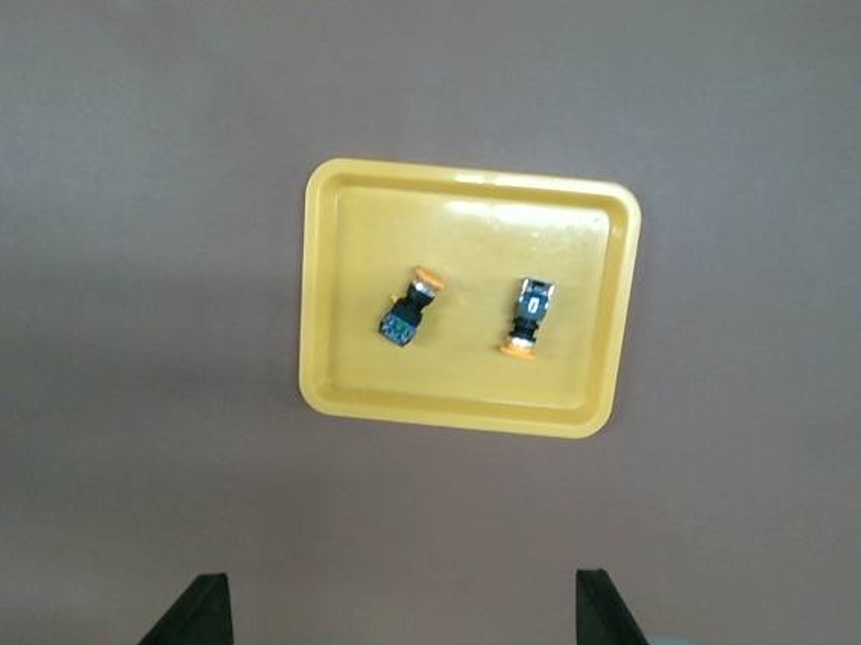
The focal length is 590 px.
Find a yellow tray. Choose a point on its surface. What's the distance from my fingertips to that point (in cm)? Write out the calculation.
Where the fingertips would meet: at (403, 580), depth ~ 16.4 cm
Yellow tray: at (383, 219), depth ~ 61.3 cm
Forward = object depth - fingertip depth = 61.3 - 16.4 = 44.9 cm
Right of the fingertips ~ -5.1 cm
Down from the fingertips ~ -21.4 cm
Total distance = sqrt(forward**2 + right**2 + down**2) = sqrt(44.9**2 + (-5.1)**2 + (-21.4)**2) = 50.0 cm
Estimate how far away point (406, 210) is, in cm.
61.0
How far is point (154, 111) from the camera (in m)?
0.597
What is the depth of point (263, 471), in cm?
68.0
